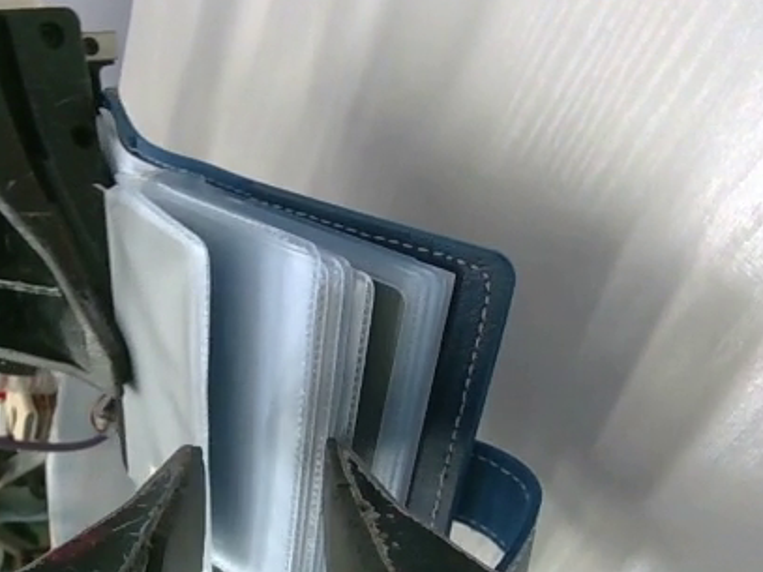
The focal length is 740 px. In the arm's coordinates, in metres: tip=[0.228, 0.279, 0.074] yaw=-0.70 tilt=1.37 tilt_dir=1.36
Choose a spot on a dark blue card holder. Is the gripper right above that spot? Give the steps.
Dark blue card holder: pixel (473, 484)
Where the gripper would land: (279, 460)
Error right in the picture ≈ 0.016 m
Error up in the picture ≈ -0.005 m
Picture right, in the arm's axes = (cos(yaw), sin(yaw)) = (cos(-0.70), sin(-0.70)) = (0.765, -0.644)
Picture up, in the arm's axes = (-sin(yaw), cos(yaw)) = (0.644, 0.765)
Move = error right × picture right + error up × picture up = 0.016 × (0.765, -0.644) + (-0.005) × (0.644, 0.765) = (0.009, -0.014) m
Goal = tip + move = (0.228, 0.279) + (0.009, -0.014) = (0.237, 0.265) m
Length of the move = √(0.009² + (-0.014)²) = 0.017 m
Lined up (within 0.02 m)? 0.017 < 0.02, so yes
